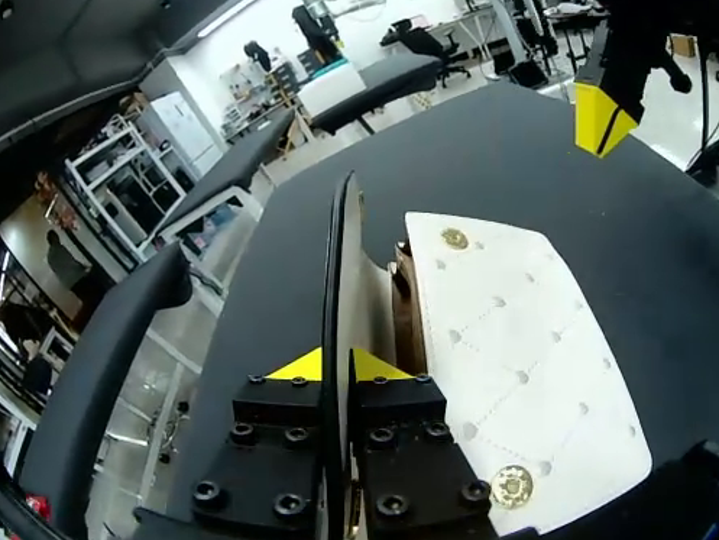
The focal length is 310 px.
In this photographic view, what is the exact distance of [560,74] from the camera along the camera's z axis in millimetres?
1485

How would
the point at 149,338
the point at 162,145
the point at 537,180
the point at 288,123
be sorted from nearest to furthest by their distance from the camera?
the point at 537,180 → the point at 149,338 → the point at 288,123 → the point at 162,145

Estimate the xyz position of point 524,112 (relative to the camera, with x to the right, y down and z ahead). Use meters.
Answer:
(0.319, -0.286, 0.461)

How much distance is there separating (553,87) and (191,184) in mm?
4343

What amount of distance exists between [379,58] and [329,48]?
39.23 inches

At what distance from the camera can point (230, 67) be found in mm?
4348

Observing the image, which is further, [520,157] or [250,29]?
[250,29]

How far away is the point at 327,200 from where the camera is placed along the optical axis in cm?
58.1

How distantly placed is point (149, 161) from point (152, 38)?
2938 mm

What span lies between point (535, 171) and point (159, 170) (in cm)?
418.1

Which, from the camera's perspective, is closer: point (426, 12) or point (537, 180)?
point (537, 180)

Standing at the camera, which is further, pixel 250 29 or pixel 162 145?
pixel 250 29

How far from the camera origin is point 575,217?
0.26 m

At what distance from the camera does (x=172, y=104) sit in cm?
371.8

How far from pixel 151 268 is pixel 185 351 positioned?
3.987ft

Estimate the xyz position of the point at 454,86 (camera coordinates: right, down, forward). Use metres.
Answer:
(1.294, -2.347, 3.333)

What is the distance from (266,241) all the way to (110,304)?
952mm

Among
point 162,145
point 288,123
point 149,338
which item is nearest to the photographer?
point 149,338

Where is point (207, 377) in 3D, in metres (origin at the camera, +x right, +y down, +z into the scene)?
(-0.209, 0.156, 0.375)

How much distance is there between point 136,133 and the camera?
2902 millimetres

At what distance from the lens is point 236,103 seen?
15.490 ft

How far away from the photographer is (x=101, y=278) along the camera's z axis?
2.33m

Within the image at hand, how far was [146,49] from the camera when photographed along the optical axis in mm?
3445
